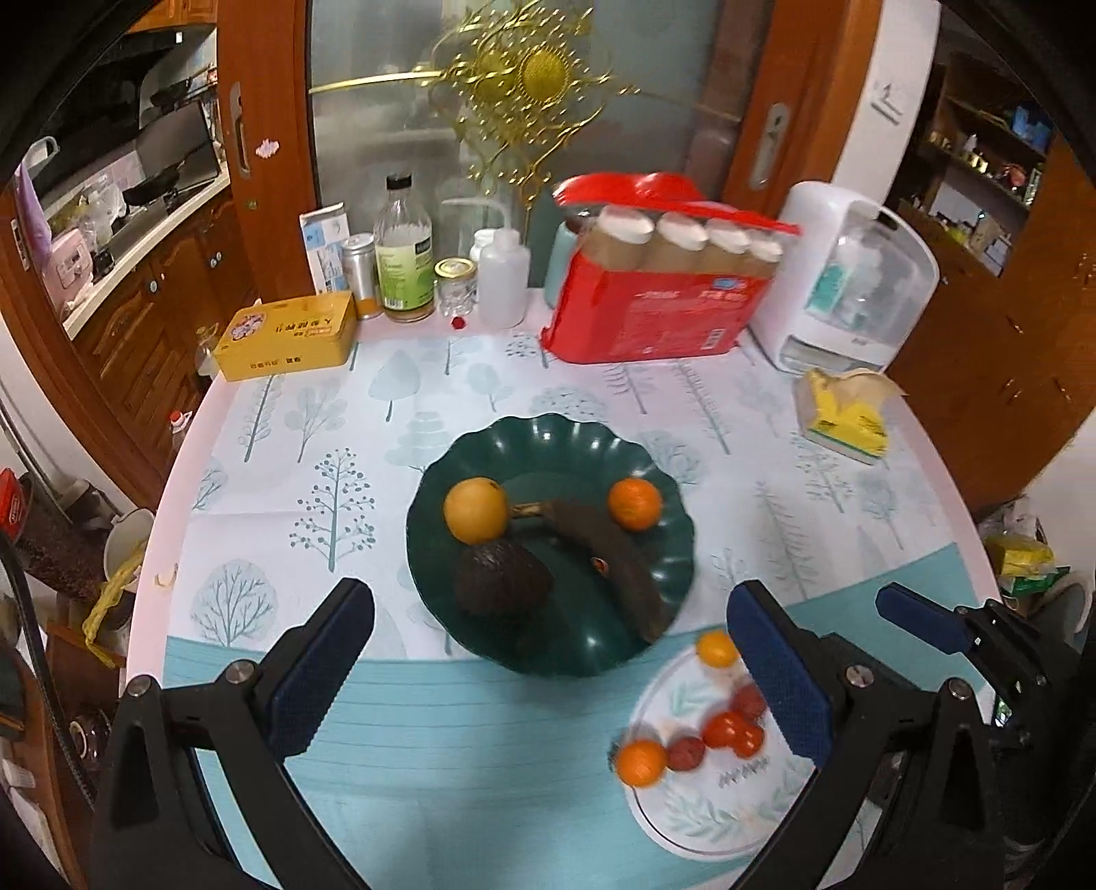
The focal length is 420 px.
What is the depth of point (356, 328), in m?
0.496
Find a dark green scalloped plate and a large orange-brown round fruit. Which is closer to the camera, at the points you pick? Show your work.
Dark green scalloped plate: pixel (549, 455), depth ≈ 39.5 cm
Large orange-brown round fruit: pixel (477, 511), depth ≈ 31.3 cm
Comparison: 31.3 < 39.5
Answer: large orange-brown round fruit
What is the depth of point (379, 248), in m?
0.425
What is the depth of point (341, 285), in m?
0.497
